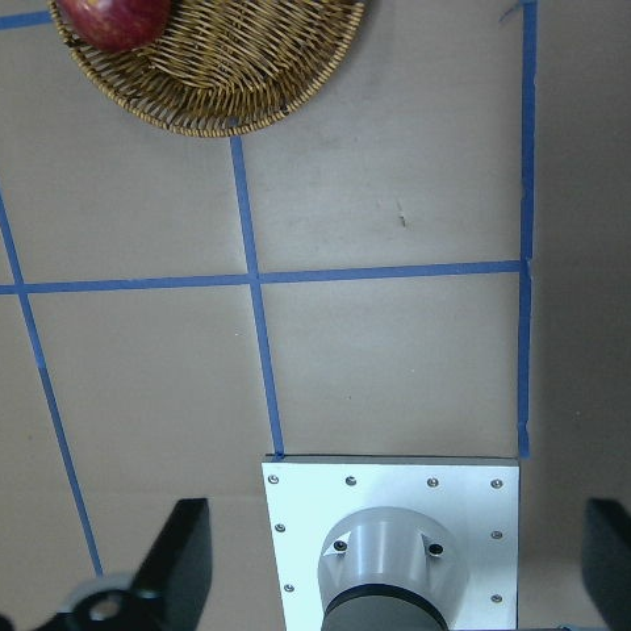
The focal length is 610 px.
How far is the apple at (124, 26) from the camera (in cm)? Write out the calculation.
Actual size ≈ 6.4 cm
Edges: (72, 26), (164, 26)
Size in the image = 164 - 72 = 92 px
Depth = focal length * actual size / size in the image = 610 * 6.4 / 92 = 42.4 cm
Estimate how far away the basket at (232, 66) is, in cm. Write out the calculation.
Actual size ≈ 19.9 cm
Edges: (82, 68), (334, 68)
Size in the image = 334 - 82 = 252 px
Depth = focal length * actual size / size in the image = 610 * 19.9 / 252 = 48.2 cm
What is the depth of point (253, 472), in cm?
62.5
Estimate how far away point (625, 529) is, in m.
0.122
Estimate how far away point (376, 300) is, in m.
0.543
